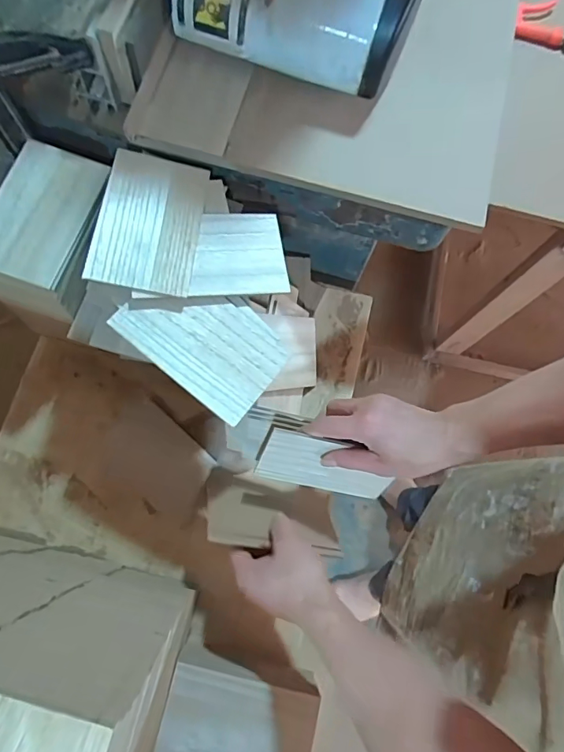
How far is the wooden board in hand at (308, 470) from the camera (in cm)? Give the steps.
Endpoints: (261, 452), (393, 480)
Actual size ~ 15.6 cm
Apparent size = sqrt((393 - 261)**2 + (480 - 452)**2) = 135 px
Focal length ~ 470 px
Distance from the camera = focal length * actual size / apparent size = 470 * 15.6 / 135 = 54.3 cm
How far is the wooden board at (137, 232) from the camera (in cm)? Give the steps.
Endpoints: (166, 160), (133, 290)
Actual size ~ 13.6 cm
Apparent size = sqrt((166 - 133)**2 + (290 - 160)**2) = 134 px
Distance from the camera = focal length * actual size / apparent size = 470 * 13.6 / 134 = 47.7 cm
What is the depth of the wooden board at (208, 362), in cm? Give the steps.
Endpoints: (126, 303), (253, 406)
Actual size ~ 16.1 cm
Apparent size = sqrt((253 - 126)**2 + (406 - 303)**2) = 164 px
Distance from the camera = focal length * actual size / apparent size = 470 * 16.1 / 164 = 46.1 cm
